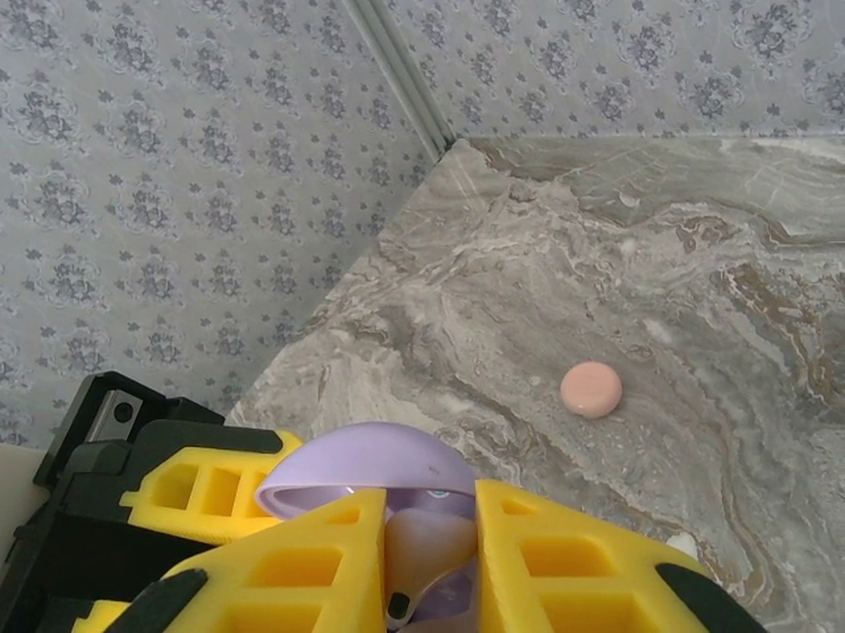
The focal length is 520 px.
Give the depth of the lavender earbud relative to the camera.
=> 0.09 m
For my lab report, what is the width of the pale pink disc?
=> 0.05 m
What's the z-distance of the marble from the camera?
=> 0.47 m
